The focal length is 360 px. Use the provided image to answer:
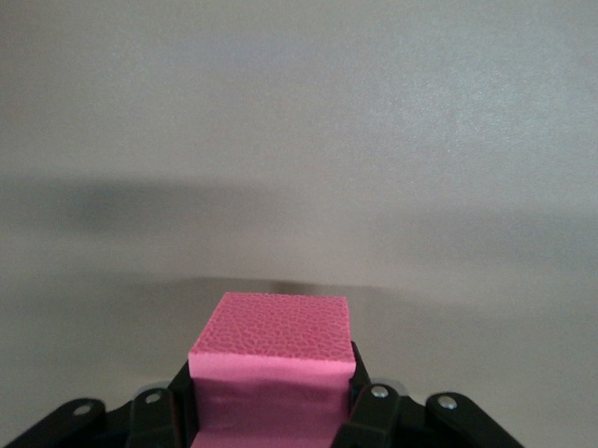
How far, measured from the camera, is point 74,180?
209 mm

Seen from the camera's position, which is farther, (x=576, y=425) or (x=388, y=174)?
(x=576, y=425)

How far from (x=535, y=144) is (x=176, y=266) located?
222 millimetres

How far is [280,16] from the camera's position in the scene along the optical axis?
0.624 feet

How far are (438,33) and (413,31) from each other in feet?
0.045

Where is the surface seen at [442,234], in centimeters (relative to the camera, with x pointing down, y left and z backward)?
(0.5, -8.4, -21.4)

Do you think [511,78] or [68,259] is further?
[68,259]

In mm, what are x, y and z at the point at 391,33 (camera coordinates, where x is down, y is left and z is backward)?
(-103, -48, -192)

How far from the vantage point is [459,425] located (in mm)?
95

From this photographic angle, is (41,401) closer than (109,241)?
No

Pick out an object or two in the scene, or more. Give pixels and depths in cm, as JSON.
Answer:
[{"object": "pink-red block", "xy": [272, 359], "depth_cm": 12.0}]

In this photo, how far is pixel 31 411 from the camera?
0.239m

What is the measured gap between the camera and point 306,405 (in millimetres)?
122

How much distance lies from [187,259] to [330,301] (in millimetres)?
96

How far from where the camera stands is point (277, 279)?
0.722 ft

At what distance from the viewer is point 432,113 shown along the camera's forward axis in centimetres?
20.0

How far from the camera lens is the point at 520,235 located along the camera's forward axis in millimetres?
214

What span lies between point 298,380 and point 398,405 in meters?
0.033
